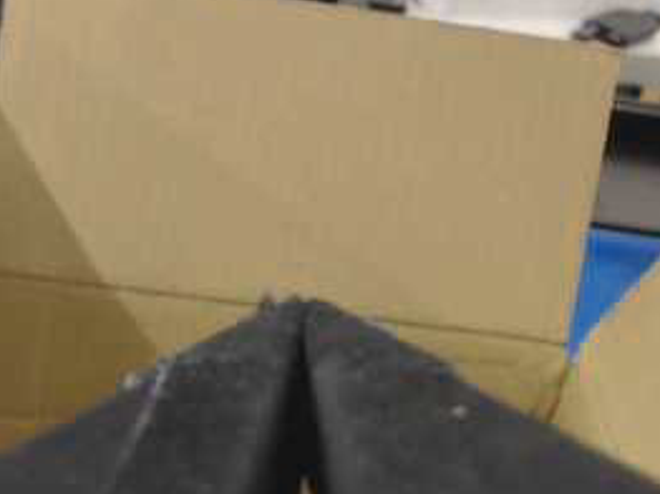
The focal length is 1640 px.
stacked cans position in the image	can't see any stacked cans
box (x, y)	(290, 134)
the spot at (270, 61) distance from the spot at (439, 323)	9 centimeters
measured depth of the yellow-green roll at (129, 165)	not visible
